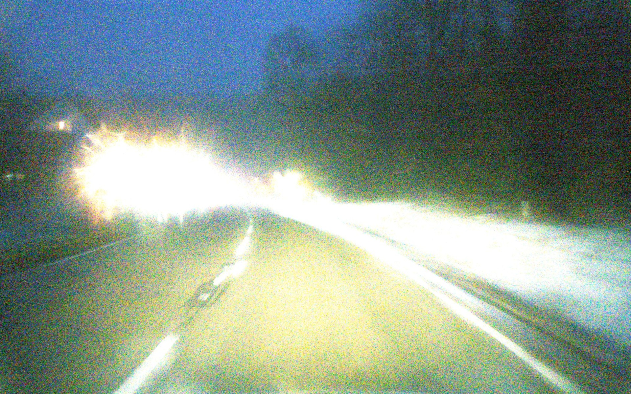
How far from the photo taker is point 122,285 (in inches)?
341

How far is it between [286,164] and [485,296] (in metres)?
50.3

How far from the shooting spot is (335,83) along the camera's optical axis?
163 feet

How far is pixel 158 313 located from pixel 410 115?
945 inches

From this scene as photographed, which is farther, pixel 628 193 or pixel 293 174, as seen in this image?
pixel 293 174

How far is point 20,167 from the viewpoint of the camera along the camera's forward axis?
80.0 feet

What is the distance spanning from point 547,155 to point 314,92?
36.4 meters

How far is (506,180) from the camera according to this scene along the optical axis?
17773 millimetres

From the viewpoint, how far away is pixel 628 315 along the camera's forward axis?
6.68 metres

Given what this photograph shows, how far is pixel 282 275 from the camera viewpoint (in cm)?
988

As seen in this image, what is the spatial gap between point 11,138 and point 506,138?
20.4 meters

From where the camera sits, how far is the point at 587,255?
377 inches

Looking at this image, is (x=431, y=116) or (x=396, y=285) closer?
(x=396, y=285)

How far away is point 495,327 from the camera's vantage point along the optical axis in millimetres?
6283

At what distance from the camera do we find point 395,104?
30296mm

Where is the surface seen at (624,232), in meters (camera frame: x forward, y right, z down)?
(9.92, 5.69, 0.70)

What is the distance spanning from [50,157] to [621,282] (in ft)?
248

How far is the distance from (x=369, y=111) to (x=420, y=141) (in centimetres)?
1669

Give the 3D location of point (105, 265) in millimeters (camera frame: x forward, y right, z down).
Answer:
(10784, -4383, 1381)

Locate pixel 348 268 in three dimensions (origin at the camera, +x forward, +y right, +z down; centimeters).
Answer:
(1104, 59, 147)

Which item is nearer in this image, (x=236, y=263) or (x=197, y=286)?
(x=197, y=286)

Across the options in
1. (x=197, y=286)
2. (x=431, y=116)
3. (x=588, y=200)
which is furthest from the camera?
(x=431, y=116)

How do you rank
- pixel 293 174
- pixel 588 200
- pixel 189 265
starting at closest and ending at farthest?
pixel 189 265, pixel 588 200, pixel 293 174
